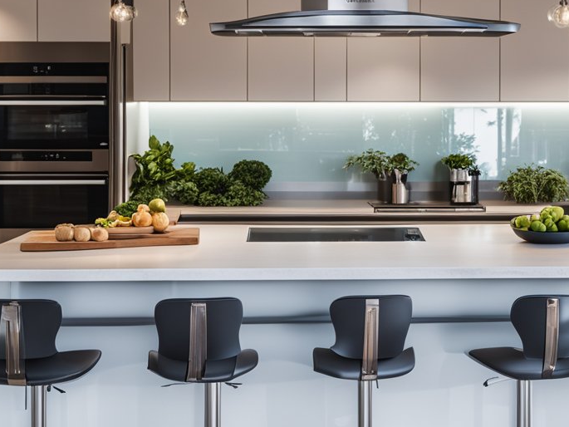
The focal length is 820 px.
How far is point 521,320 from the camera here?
276cm

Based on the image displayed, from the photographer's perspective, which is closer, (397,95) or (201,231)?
(201,231)

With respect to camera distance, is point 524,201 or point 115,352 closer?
point 115,352

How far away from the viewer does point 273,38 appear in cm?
541

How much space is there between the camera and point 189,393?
3.37 meters

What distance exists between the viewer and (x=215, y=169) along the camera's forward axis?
581 cm

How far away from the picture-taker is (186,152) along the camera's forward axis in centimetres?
594

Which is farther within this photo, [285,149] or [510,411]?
[285,149]

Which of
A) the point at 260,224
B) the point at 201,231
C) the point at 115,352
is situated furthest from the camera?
the point at 260,224

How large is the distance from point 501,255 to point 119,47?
3.15 meters

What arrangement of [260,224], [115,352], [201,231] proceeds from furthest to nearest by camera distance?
[260,224] → [201,231] → [115,352]

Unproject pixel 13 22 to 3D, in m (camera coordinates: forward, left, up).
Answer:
(5.27, 1.72, 1.22)

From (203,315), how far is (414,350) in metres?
0.85

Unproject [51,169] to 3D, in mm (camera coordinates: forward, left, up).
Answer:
(5257, 1470, 284)

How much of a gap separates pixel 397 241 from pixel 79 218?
2363 millimetres

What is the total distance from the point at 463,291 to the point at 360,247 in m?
0.47

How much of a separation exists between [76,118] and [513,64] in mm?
2879

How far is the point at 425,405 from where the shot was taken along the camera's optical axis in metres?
3.35

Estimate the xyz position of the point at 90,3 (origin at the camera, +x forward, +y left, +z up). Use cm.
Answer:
(524, 124, 134)

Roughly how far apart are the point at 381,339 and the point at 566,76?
3291 mm

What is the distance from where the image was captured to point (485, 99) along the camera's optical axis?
17.7 ft

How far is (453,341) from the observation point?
333 cm

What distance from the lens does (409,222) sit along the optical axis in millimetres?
5052
